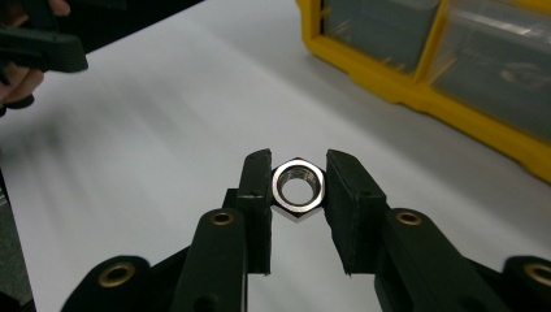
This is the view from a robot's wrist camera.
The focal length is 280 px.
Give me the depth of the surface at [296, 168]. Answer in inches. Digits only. 3.5
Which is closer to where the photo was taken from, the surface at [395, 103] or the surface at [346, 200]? surface at [346, 200]
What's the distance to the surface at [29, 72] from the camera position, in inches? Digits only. 9.5
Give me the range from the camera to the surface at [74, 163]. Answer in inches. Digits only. 10.7
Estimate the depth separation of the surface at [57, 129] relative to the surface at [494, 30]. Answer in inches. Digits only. 5.1
